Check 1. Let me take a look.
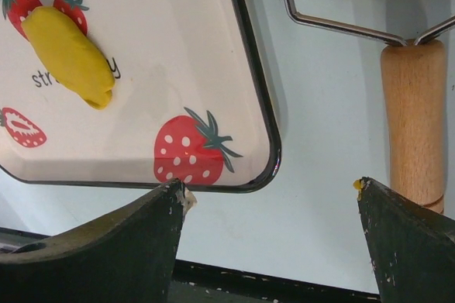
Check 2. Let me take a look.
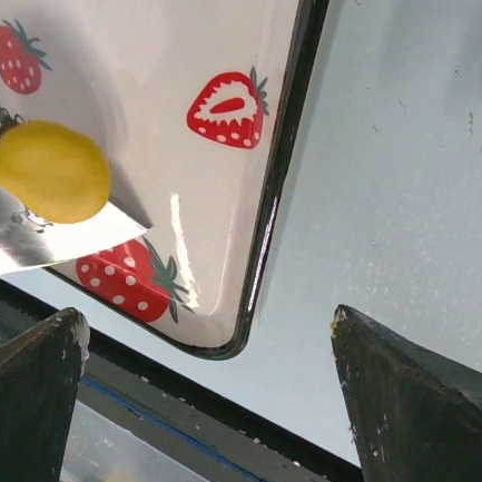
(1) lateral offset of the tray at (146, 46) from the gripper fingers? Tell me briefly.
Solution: Close to 0.025 m left.
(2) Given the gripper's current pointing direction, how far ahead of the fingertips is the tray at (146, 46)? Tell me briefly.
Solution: About 0.103 m.
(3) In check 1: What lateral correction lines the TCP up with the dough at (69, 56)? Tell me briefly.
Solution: It's 0.153 m left.
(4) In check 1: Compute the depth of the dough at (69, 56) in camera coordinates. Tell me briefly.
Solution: Approximately 0.250 m.
